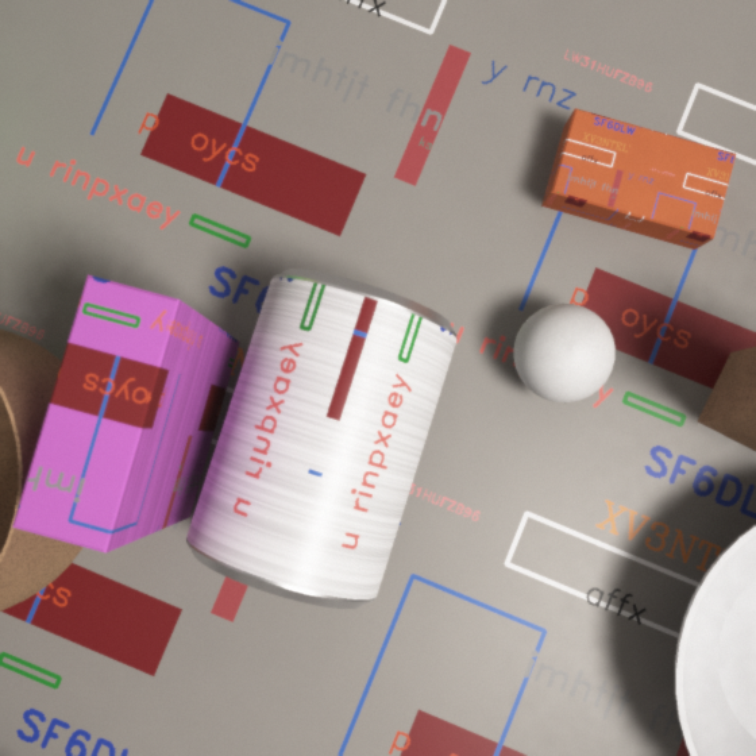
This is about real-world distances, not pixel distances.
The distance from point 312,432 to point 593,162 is 16 cm.
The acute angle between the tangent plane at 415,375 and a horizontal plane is 44 degrees.
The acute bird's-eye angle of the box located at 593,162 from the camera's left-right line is 16 degrees.
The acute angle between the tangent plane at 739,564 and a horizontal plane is 47 degrees.
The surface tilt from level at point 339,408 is 6 degrees.
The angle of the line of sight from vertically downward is 4 degrees.
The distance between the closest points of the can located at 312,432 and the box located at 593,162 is 7 cm.
